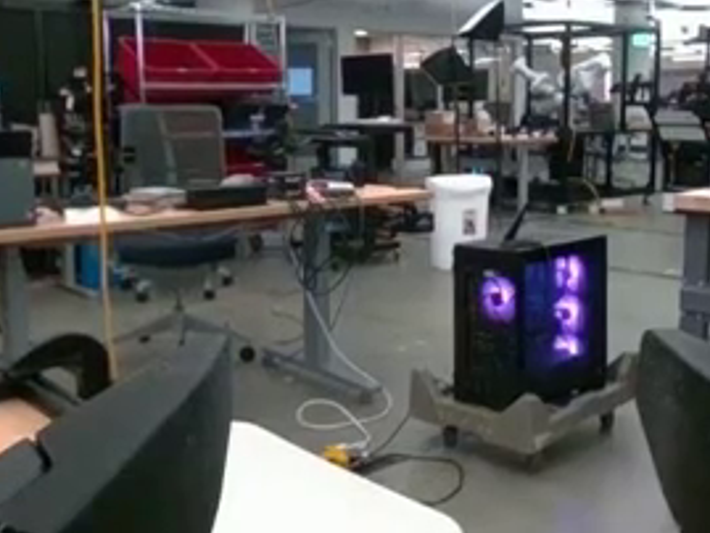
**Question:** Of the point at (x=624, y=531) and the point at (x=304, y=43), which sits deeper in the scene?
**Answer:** point at (x=304, y=43)

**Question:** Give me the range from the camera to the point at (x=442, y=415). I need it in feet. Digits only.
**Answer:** 8

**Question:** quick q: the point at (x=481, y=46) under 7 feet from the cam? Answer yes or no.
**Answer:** no

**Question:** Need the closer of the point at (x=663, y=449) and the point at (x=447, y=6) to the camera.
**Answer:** point at (x=663, y=449)

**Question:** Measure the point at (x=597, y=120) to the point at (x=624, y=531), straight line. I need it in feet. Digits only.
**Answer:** 10

